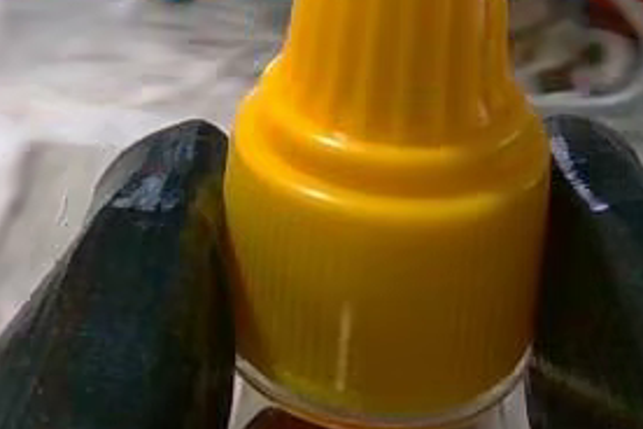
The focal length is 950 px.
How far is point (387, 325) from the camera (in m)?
0.074
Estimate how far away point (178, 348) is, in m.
0.062
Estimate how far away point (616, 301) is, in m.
0.069
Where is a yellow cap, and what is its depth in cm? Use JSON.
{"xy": [387, 178], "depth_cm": 7.0}
